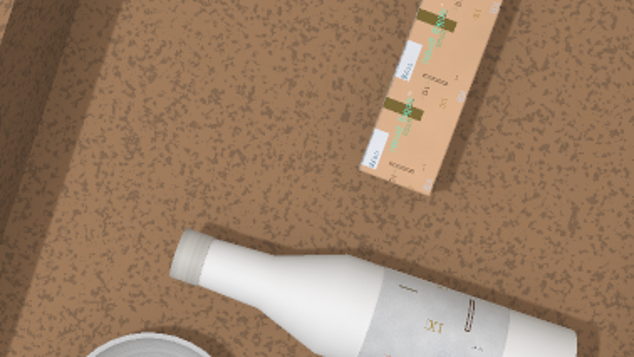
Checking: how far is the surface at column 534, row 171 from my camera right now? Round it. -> 66 cm
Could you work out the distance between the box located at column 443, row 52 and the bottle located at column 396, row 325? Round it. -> 16 cm
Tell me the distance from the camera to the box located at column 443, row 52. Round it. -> 63 cm
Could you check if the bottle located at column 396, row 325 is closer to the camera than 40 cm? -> no
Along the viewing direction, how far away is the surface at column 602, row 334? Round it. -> 67 cm
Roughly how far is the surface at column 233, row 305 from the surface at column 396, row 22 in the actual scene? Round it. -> 20 cm
